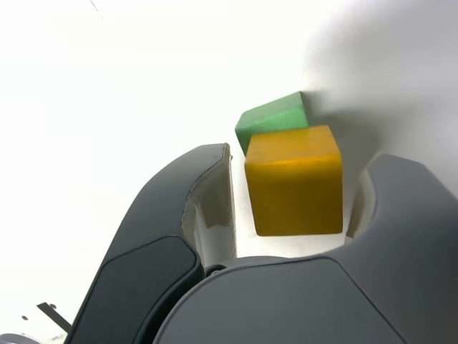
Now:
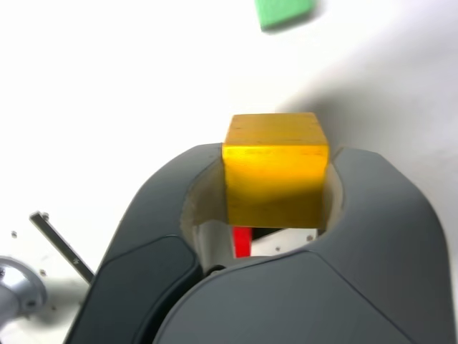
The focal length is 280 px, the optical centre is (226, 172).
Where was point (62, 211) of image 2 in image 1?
[67, 302]
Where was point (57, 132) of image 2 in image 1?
[54, 240]
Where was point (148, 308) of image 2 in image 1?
on the gripper
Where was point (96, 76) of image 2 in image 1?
[87, 195]
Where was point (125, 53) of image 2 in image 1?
[113, 177]
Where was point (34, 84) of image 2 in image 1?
[27, 198]
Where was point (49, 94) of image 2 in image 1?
[42, 208]
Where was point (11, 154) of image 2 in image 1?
[13, 254]
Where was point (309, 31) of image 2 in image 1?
hidden
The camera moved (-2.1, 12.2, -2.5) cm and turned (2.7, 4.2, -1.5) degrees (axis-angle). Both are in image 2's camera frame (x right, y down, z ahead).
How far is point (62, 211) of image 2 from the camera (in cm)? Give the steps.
Match in image 1: (67, 302)
Lens distortion: small
Without the rotation = (67, 302) rotated by (-2.7, -4.2, 1.5) degrees = (30, 320)
Shift in y = 320 - 211 = 109 px
Pixels from centre = 320 - 172 = 148 px
Depth = (focal length · move down - pixels from centre · move ahead) / shift = (280 · 12.2 - 148 · (-2.5)) / 109 = (3416 - (-370)) / 109 = 3786 / 109 = 34.7 cm
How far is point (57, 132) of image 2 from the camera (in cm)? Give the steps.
Match in image 1: (54, 240)
Lens distortion: small
Without the rotation = (54, 240) rotated by (-2.7, -4.2, 1.5) degrees = (20, 253)
Shift in y = 253 - 132 = 121 px
Pixels from centre = 253 - 172 = 81 px
Depth = (focal length · move down - pixels from centre · move ahead) / shift = (280 · 12.2 - 81 · (-2.5)) / 121 = (3416 - (-202.5)) / 121 = 3618.5 / 121 = 29.9 cm
